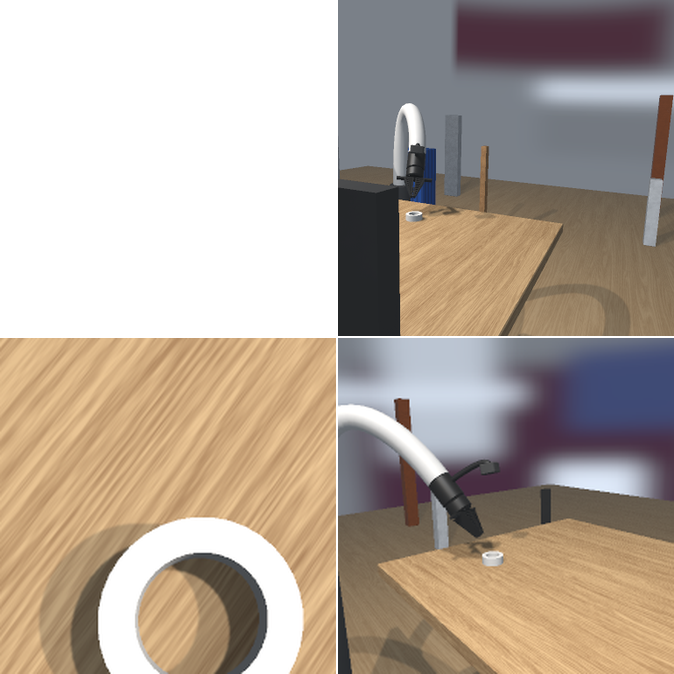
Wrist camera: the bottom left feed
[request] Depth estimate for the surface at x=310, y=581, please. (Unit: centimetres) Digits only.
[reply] 20.5
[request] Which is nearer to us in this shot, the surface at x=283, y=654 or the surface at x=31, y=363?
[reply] surface at x=283, y=654
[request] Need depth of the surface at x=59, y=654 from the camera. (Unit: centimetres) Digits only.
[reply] 20.3
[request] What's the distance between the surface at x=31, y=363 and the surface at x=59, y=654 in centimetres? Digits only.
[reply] 7.9
